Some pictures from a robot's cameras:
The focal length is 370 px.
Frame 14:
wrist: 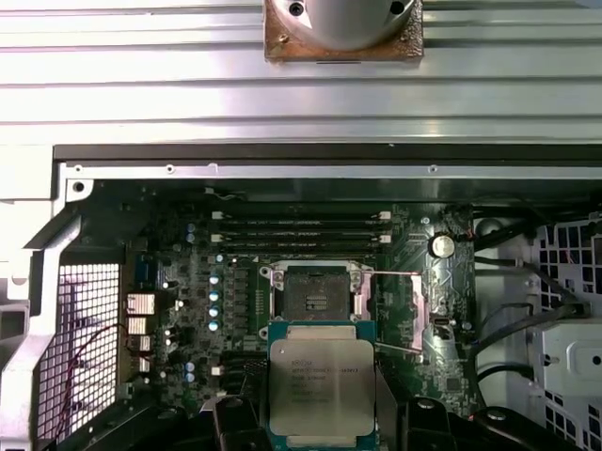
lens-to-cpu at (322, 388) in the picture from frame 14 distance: 15.1 centimeters
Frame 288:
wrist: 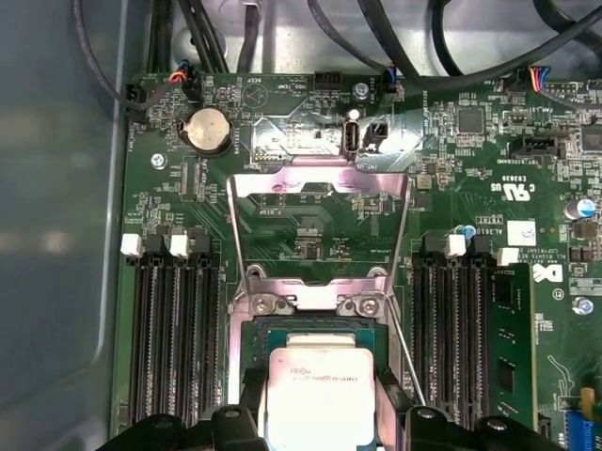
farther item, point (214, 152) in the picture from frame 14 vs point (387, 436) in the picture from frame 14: point (214, 152) in the picture from frame 14
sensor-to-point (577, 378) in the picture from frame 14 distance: 24.9 centimeters
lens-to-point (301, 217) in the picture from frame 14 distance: 34.2 centimeters
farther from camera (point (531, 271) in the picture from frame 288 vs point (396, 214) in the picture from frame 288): point (396, 214) in the picture from frame 288
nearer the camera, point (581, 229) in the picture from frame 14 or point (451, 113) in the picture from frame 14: point (581, 229) in the picture from frame 14
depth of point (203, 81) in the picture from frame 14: 36.9 centimeters
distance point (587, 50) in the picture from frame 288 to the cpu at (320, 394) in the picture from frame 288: 21.4 centimeters
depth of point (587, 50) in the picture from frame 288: 18.9 centimeters
